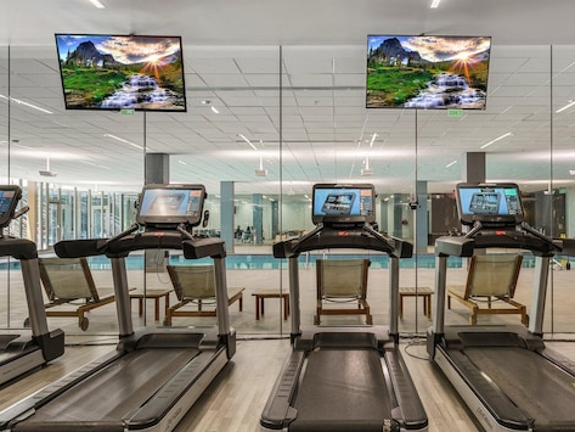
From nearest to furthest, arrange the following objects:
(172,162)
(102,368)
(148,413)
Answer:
(148,413), (102,368), (172,162)

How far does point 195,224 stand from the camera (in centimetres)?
351

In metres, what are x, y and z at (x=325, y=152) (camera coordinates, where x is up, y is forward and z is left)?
(1.61, 10.04, -0.99)

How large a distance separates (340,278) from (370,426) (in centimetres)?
289

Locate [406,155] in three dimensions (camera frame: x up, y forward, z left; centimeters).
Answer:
(161, 1021, -318)

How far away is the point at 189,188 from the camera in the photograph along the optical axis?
363 cm

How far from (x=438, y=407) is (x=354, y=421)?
0.93m

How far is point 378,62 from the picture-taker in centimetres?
399

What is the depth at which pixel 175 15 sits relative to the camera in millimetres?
4083

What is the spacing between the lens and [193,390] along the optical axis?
2.69 metres

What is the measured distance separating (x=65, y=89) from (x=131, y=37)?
0.87 meters

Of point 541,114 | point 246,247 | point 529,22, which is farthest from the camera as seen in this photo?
point 246,247

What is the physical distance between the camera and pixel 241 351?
403cm

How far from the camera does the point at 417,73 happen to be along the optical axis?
3972mm

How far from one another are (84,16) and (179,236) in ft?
8.47

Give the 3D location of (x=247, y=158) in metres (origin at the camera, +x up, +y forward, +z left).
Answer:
(1.56, 11.01, 1.07)

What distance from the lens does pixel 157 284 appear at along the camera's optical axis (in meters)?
6.22

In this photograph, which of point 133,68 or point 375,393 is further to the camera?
point 133,68

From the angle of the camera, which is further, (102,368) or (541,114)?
(541,114)

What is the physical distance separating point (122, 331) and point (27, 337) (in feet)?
2.61

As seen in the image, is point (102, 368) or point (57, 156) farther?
point (57, 156)

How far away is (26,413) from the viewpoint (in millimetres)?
2323

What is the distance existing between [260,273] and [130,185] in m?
8.15
